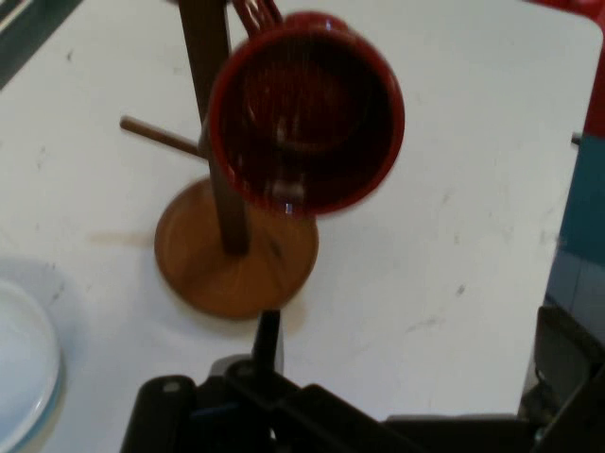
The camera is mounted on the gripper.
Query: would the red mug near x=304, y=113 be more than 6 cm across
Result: yes
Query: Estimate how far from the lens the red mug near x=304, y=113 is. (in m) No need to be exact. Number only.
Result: 0.36
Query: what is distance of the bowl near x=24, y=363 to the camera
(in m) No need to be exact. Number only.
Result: 0.47
